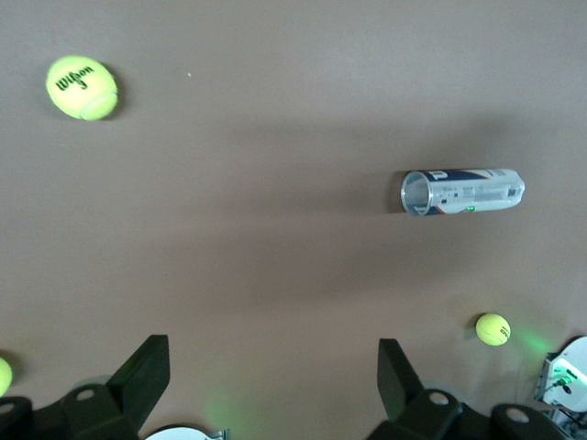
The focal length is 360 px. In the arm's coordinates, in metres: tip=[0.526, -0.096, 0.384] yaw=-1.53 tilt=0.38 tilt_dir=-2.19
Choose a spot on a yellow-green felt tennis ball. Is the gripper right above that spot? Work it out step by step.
Yellow-green felt tennis ball: at (80, 84)
Spot straight below the gripper: (208, 188)
Offset right in the image: about -0.129 m
Offset up in the image: about 0.137 m
Image right, in the arm's axes = (cos(yaw), sin(yaw)) = (cos(-1.53), sin(-1.53)) = (0.041, -0.999)
Image up, in the arm's axes = (-sin(yaw), cos(yaw)) = (0.999, 0.041)
Move = offset right * image right + offset up * image up = -0.129 * (0.041, -0.999) + 0.137 * (0.999, 0.041) = (0.132, 0.134) m
Target = tip + move = (0.526, -0.096) + (0.132, 0.134) = (0.658, 0.038) m
Distance to move = sqrt(0.132^2 + 0.134^2) = 0.188 m
Lined up (within 0.02 m)? 0.188 >= 0.02, so no
